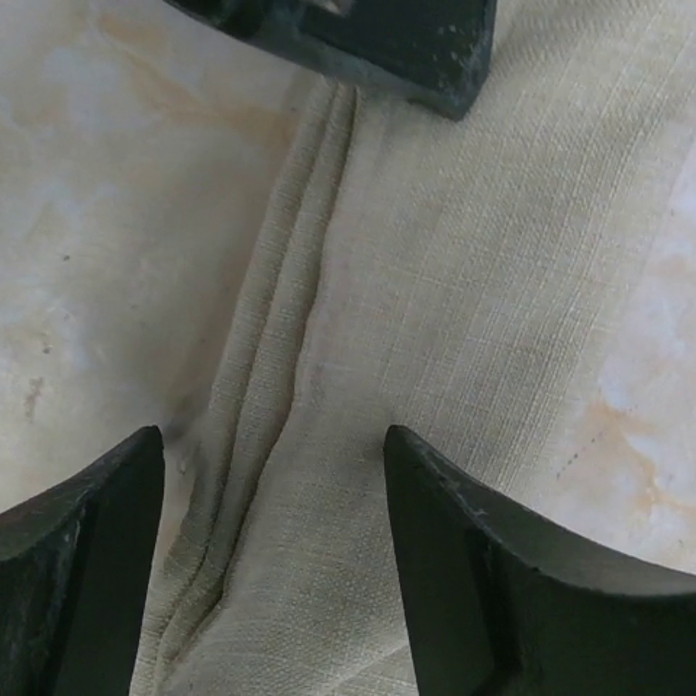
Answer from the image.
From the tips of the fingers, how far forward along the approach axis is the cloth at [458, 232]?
2.8 cm.
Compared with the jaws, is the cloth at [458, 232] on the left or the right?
Right.
